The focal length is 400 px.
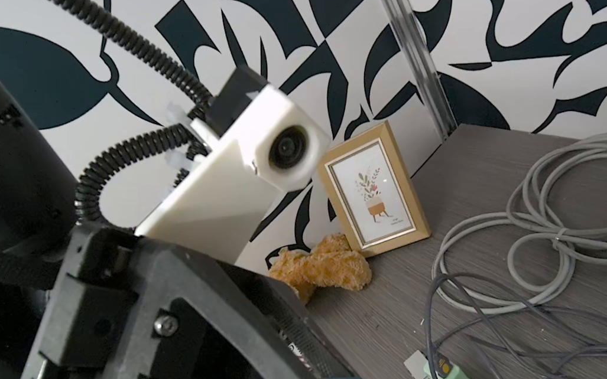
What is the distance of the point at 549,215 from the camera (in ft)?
1.73

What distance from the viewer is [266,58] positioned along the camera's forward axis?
697mm

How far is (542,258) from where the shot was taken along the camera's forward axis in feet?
1.63

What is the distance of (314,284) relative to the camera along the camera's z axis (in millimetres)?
695

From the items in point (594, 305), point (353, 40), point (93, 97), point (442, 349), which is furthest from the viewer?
point (353, 40)

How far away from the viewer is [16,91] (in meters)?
0.57

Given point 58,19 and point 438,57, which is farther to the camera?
point 438,57

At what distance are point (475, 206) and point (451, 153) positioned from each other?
161 mm

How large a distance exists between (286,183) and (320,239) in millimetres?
643

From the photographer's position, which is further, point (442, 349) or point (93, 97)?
point (93, 97)

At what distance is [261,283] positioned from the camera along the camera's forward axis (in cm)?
17.2

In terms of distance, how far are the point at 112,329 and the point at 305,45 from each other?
64.5cm

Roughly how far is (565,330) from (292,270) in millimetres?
416

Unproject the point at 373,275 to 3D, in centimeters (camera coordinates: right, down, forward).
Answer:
(12.5, 14.3, 67.6)

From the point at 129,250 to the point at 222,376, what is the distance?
0.06m

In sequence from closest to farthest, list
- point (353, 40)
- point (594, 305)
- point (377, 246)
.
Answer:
point (594, 305), point (377, 246), point (353, 40)

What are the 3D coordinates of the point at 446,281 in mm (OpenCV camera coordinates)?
(217, 131, 570)

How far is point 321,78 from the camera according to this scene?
0.75 meters

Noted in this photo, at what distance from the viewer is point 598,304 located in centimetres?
41.6

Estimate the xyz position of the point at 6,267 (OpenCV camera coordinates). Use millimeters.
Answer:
(-126, 33, 182)

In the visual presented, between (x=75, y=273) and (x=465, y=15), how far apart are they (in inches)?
27.45

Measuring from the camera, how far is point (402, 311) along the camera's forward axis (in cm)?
58.5

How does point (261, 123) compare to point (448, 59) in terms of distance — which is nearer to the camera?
point (261, 123)
